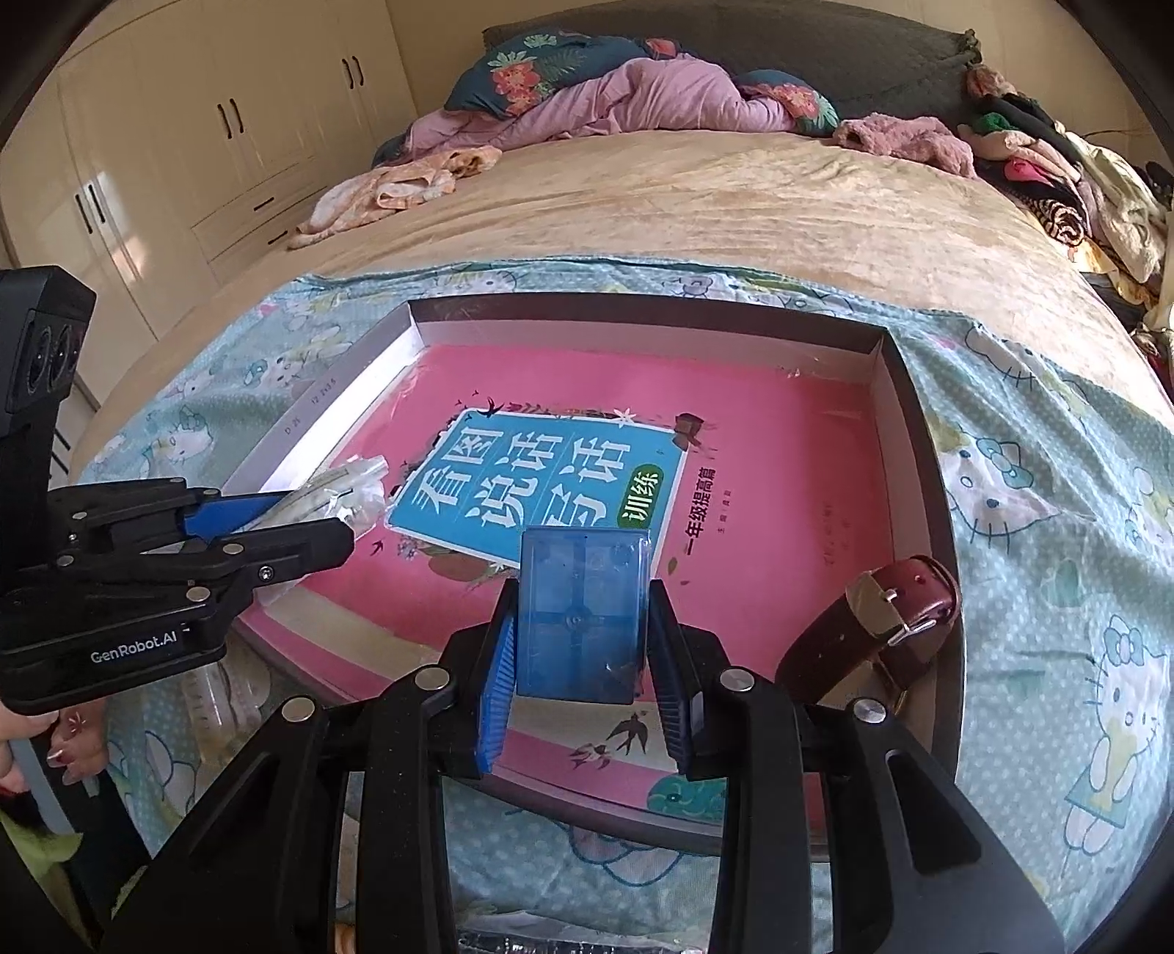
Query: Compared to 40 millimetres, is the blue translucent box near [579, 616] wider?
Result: Nope.
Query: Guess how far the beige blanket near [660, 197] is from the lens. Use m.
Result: 0.468 metres.
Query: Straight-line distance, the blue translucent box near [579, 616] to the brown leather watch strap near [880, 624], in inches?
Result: 2.5 inches.
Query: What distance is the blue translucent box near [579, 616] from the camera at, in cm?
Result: 9.7 centimetres.
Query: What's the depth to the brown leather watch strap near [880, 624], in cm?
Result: 6.6 centimetres.
